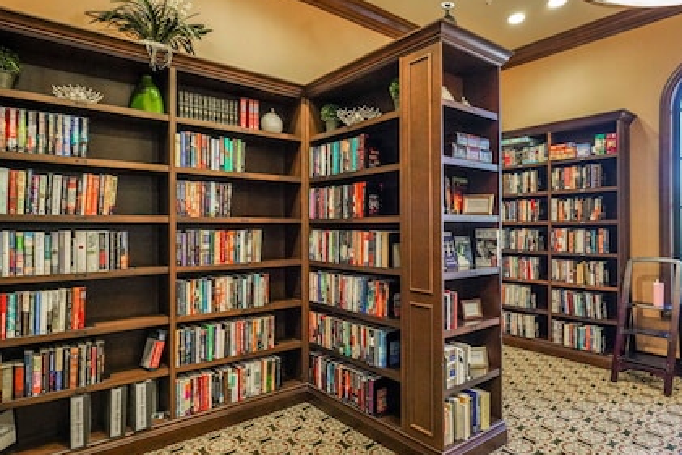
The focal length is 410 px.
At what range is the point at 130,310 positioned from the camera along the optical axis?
8.96ft

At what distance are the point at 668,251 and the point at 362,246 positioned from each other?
10.0 feet

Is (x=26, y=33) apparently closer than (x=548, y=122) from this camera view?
Yes

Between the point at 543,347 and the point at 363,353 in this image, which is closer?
the point at 363,353

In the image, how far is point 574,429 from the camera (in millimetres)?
2713

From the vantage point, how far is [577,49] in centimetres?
445

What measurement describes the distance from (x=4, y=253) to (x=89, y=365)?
29.7 inches

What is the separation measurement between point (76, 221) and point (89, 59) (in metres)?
1.01

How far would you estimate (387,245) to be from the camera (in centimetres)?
268

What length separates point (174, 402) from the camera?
267 cm

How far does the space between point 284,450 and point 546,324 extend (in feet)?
10.7

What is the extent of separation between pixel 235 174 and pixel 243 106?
0.56 meters

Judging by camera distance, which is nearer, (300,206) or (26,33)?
(26,33)

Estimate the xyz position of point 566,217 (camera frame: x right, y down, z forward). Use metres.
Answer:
(2.36, -0.11, 4.22)

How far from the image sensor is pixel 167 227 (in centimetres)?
272

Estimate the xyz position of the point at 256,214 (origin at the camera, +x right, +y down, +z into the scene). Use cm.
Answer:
(-65, -11, 326)

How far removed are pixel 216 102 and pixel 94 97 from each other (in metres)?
0.74

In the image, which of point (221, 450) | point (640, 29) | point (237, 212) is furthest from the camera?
point (640, 29)

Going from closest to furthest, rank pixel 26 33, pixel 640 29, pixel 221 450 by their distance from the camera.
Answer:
pixel 26 33 < pixel 221 450 < pixel 640 29

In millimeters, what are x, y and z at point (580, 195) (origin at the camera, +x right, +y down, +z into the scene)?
(2512, -342, 4211)

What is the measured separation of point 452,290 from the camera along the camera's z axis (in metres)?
2.63

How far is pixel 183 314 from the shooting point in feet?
8.92

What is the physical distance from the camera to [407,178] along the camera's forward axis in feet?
8.08
